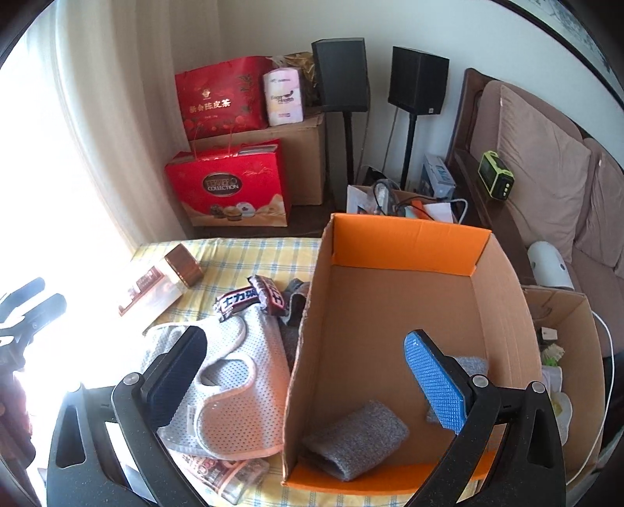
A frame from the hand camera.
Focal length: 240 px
**If I'm looking through this camera, how far away is the cardboard box near [410, 312]?
(A) 109.5 centimetres
(B) 55.8 centimetres
(C) 214.9 centimetres
(D) 28.5 centimetres**
D

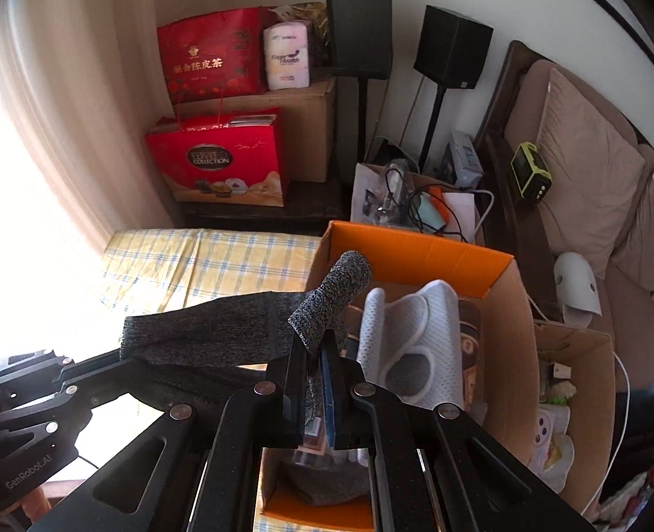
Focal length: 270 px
**If I'm looking through this camera, how far away is the box near [407, 254]?
(A) 29.3 centimetres
(B) 44.5 centimetres**
A

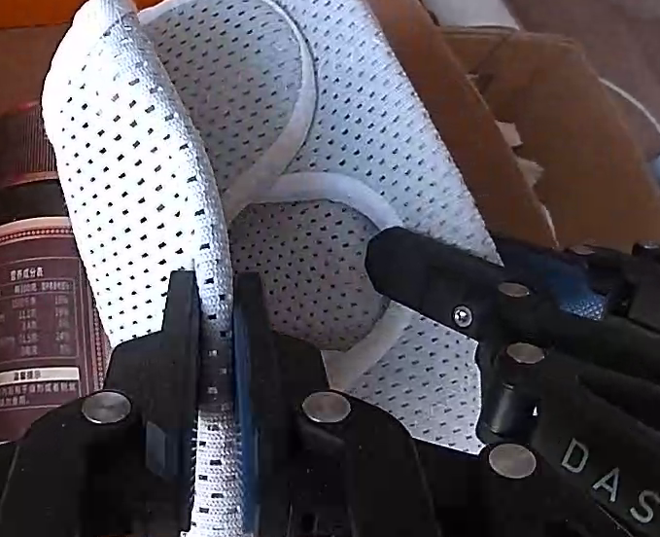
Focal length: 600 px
**If I'm looking through this camera, how far away is the point at [214, 439]?
(A) 6.2 centimetres
(B) 19.3 centimetres
(C) 10.9 centimetres
(D) 34.1 centimetres**
C

